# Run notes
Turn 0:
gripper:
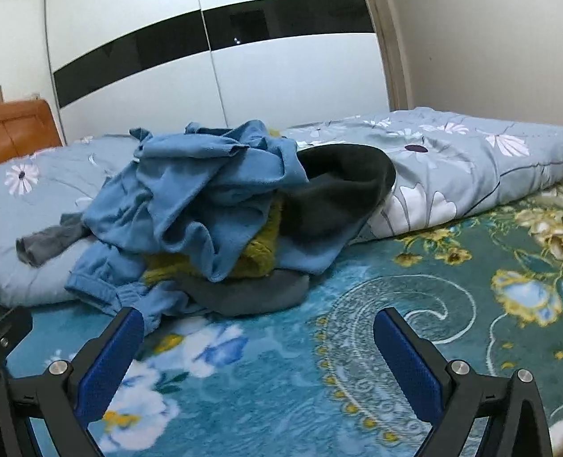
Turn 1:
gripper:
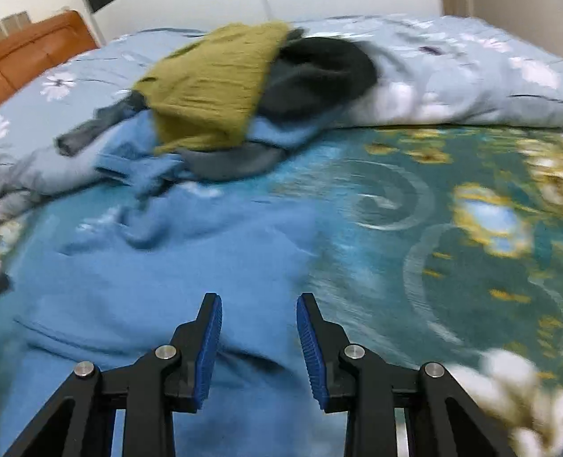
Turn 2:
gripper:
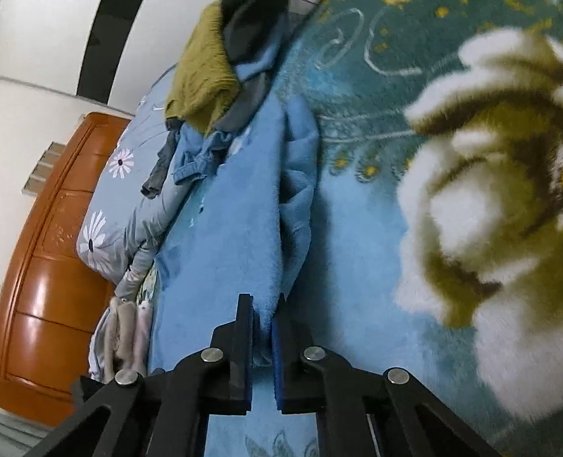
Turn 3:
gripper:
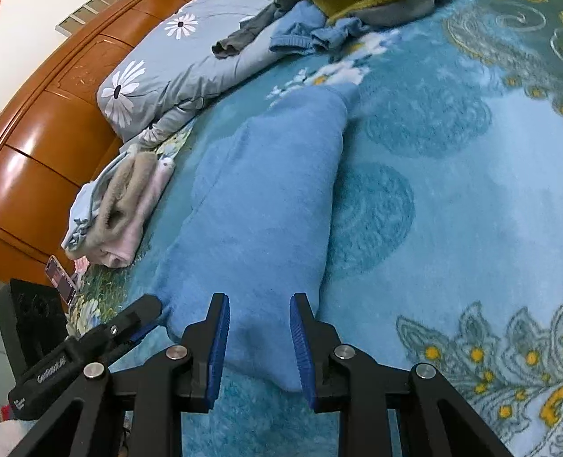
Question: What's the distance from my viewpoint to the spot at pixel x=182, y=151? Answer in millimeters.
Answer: The camera is 558 mm from the spot at pixel x=182, y=151.

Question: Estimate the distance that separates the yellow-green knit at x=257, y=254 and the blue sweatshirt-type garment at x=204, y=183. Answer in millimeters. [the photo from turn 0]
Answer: That's roughly 73 mm.

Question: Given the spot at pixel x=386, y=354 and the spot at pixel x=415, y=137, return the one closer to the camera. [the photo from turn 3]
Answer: Closer: the spot at pixel x=386, y=354

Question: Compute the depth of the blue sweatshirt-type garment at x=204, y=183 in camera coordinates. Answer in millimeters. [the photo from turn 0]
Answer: Approximately 215 mm.

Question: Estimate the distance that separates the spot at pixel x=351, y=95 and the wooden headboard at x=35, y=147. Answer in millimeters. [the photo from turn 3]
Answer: Around 974 mm.

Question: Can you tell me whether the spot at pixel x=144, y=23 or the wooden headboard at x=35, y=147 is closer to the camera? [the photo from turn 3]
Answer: The wooden headboard at x=35, y=147 is the nearer one.

